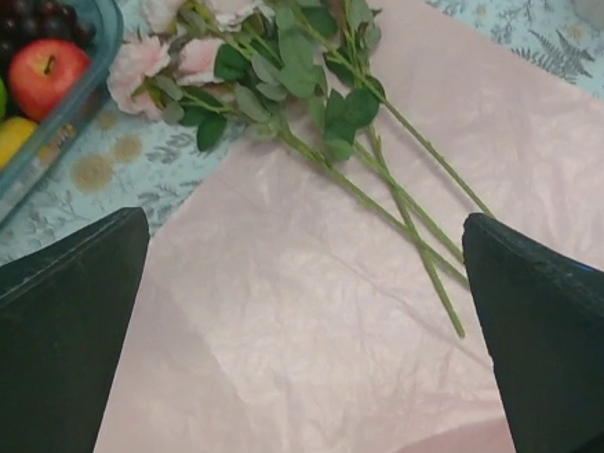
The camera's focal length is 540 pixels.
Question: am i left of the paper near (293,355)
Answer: No

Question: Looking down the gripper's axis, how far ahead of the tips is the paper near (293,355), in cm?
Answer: 8.0

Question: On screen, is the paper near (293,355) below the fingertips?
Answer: Yes

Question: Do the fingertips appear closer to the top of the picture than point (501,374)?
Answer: Yes

